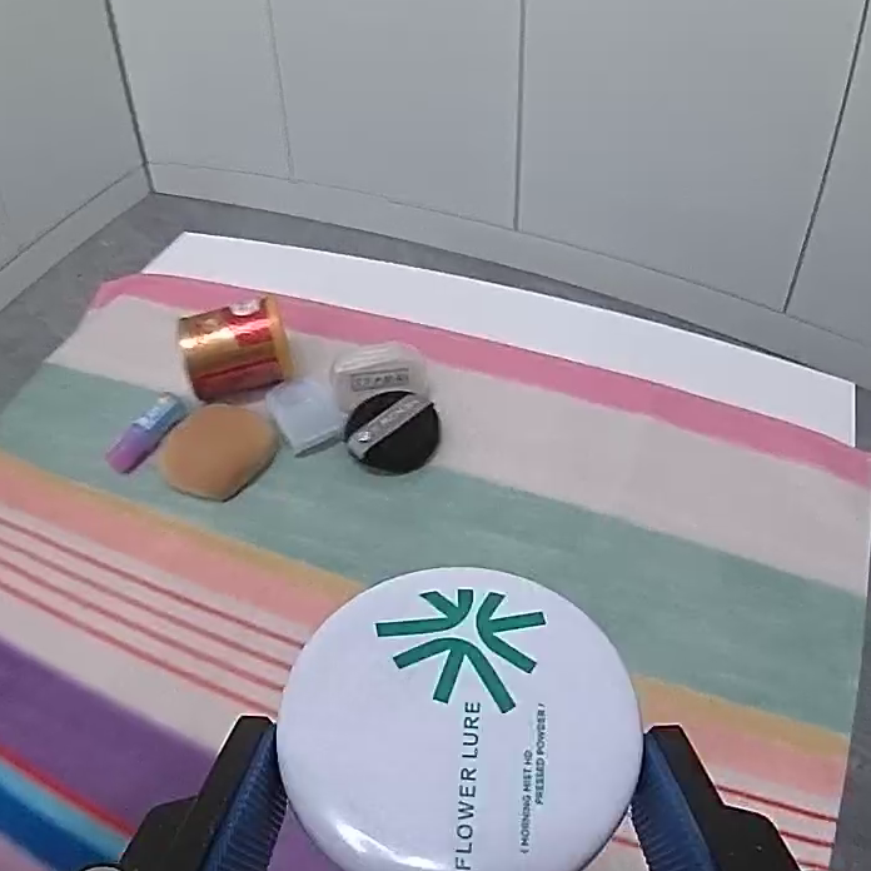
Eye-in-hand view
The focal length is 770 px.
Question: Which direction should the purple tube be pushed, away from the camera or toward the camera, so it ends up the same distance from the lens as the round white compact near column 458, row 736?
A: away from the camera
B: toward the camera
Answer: B: toward the camera

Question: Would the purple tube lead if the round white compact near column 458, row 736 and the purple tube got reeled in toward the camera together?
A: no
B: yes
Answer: A: no

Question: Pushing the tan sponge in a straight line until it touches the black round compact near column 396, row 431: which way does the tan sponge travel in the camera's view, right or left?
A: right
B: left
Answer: A: right

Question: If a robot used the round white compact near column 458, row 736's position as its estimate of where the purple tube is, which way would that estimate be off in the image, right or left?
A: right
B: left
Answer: A: right

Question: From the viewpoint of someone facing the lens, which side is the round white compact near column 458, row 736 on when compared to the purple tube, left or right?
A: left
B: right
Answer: A: left

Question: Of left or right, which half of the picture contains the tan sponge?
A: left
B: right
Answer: A: left

